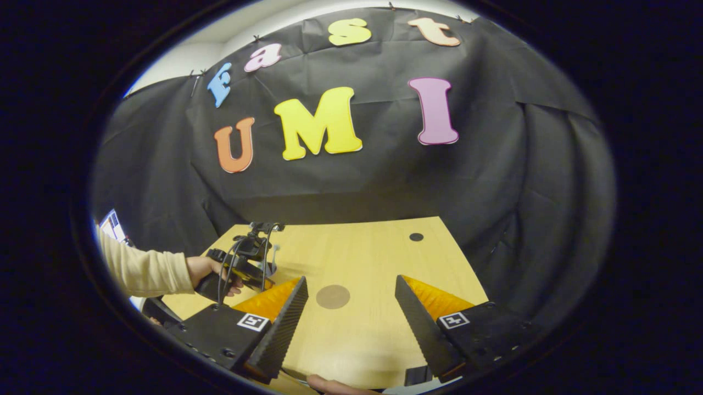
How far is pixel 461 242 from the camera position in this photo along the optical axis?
752 millimetres

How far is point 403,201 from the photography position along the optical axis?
724 millimetres

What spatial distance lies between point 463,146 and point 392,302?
654 millimetres

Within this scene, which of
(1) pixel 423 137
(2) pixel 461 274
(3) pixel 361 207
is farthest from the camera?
(3) pixel 361 207

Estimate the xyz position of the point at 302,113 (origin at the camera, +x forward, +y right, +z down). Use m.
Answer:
(0.649, -0.213, -0.428)

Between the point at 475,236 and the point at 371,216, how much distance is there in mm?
554

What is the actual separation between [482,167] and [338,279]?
0.727 m

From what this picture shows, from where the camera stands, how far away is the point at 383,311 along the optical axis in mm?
363

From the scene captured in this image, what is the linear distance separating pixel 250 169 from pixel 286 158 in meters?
0.242

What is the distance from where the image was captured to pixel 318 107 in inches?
24.49

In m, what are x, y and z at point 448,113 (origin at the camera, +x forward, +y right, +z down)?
(0.504, 0.358, -0.372)

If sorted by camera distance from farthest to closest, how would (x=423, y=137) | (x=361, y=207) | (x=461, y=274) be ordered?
1. (x=361, y=207)
2. (x=423, y=137)
3. (x=461, y=274)

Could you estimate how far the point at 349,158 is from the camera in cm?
68.7

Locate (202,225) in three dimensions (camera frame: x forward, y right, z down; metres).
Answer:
(0.901, -1.047, 0.186)

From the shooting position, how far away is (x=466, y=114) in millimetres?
495

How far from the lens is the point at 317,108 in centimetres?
62.6

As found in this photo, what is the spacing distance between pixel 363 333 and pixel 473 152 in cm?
77.4

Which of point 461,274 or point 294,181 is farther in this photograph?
point 294,181

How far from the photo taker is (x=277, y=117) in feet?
2.214

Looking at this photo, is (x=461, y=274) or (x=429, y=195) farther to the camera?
(x=429, y=195)

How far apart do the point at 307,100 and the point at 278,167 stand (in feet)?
1.227

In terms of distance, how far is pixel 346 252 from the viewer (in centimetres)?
63.6
